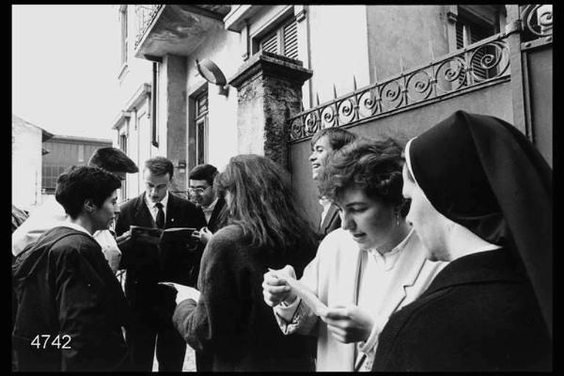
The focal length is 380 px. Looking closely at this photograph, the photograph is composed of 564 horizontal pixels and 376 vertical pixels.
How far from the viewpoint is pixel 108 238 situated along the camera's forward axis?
9.79 feet

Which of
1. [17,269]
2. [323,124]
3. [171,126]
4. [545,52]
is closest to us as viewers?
[17,269]

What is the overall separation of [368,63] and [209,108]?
4.51 meters

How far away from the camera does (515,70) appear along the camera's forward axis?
97.7 inches

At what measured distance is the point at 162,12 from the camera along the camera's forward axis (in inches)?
348

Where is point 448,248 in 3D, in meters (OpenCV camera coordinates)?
(0.50, 0.18, 1.12)

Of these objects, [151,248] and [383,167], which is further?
[151,248]

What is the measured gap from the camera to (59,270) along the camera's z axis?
1917mm

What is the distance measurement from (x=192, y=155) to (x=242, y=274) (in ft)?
27.8

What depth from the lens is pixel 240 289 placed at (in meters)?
1.74

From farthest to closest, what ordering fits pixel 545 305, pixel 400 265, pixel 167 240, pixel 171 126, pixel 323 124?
pixel 171 126 > pixel 323 124 > pixel 167 240 > pixel 400 265 > pixel 545 305

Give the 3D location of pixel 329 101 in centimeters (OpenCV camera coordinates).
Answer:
(49, -88, 387)

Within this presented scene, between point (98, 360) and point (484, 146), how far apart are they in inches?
77.9

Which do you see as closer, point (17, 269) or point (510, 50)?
point (17, 269)

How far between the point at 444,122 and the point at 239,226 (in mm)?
1060

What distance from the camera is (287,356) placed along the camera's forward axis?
1.86 m

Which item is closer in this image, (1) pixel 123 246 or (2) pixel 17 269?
(2) pixel 17 269

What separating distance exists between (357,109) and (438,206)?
8.70ft

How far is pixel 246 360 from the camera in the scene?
1771 millimetres

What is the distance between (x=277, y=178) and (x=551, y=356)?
1.37 meters

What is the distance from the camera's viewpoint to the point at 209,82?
8461 mm

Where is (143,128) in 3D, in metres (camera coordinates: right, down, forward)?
(-4.51, -1.94, 12.27)

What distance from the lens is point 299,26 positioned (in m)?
6.73
